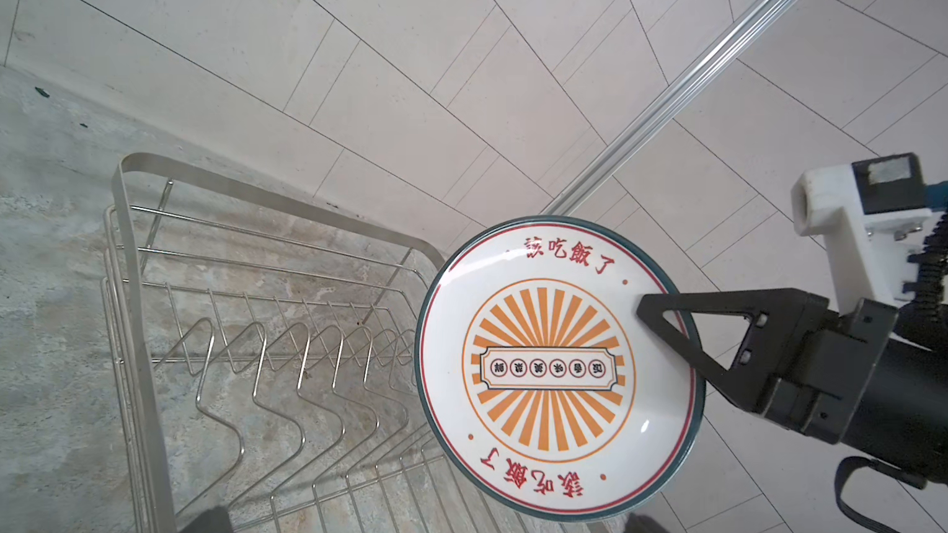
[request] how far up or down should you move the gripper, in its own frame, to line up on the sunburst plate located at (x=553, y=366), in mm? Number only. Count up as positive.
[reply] -86
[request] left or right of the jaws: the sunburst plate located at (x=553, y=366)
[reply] right
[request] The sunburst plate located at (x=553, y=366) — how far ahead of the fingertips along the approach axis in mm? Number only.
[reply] 169
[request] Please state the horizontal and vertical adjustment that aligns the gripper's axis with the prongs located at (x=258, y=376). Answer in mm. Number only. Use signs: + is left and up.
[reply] [+131, -112]
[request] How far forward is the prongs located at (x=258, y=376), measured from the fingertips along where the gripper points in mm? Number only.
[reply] 193
